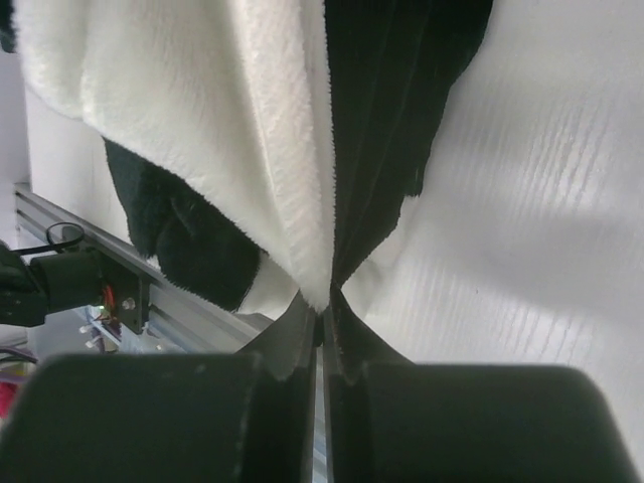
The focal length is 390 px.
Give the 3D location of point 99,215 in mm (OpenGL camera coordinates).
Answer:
(-267, 35, -467)

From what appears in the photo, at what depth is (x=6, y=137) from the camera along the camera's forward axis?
0.62m

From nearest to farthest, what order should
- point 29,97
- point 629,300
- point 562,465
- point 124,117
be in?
point 562,465, point 124,117, point 629,300, point 29,97

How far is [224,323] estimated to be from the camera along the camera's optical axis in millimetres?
332

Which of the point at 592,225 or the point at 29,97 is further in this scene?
the point at 29,97

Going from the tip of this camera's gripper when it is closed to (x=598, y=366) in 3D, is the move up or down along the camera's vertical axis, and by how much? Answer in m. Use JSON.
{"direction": "down", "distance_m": 0.042}

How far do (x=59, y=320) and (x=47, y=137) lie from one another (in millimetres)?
271

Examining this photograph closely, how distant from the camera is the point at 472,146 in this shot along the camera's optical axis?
0.665 ft

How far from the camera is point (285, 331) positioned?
94 millimetres

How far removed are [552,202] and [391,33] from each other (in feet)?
0.36

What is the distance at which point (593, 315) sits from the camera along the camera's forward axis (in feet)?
0.60

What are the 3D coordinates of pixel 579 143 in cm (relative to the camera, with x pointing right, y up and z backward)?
(12.1, 4.7, -17.8)

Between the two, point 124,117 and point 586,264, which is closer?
point 124,117

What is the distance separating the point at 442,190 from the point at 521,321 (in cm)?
8.1

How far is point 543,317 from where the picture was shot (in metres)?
0.20

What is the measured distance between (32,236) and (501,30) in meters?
0.70

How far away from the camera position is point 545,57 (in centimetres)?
17.4

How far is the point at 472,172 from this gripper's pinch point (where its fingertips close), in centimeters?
11.4

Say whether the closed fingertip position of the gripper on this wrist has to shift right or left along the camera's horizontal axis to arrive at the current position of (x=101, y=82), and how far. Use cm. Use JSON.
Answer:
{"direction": "left", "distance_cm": 5.3}

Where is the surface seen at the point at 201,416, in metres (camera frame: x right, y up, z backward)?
(-0.009, -0.013, -0.030)

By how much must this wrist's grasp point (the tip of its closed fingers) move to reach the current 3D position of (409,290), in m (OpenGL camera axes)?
(0.055, -0.010, -0.086)

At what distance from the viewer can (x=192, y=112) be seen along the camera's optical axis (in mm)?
101

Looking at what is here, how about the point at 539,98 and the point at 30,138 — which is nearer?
the point at 539,98

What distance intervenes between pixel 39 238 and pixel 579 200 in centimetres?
69.7

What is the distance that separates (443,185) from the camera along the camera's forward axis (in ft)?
0.70

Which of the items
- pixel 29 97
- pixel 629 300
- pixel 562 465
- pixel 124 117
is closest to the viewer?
pixel 562 465
